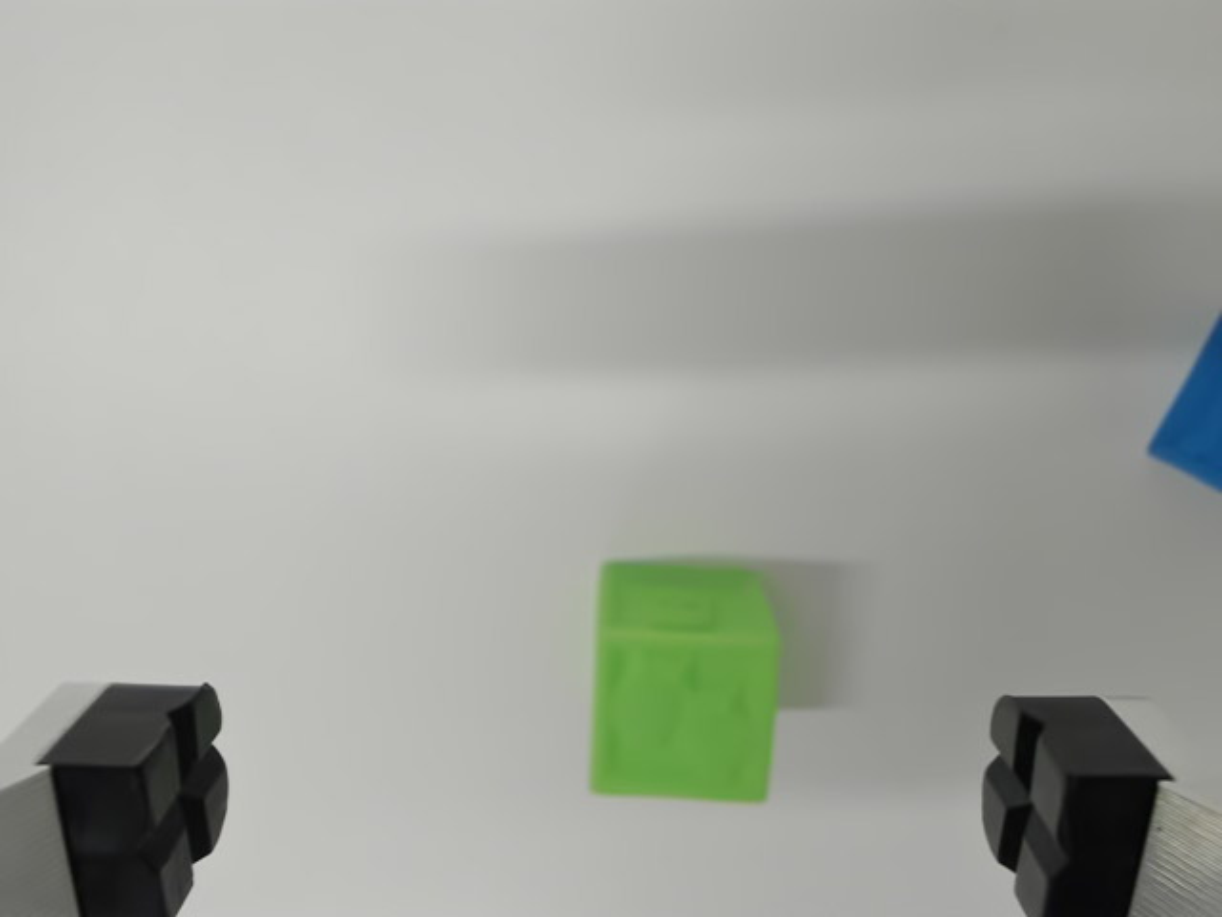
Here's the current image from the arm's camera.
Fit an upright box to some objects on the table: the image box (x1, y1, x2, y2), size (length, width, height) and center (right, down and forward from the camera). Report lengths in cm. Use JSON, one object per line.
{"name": "green block", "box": [592, 564, 779, 800], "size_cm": [5.6, 5.2, 5.3], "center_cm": [2.2, 6.8, 30.8]}

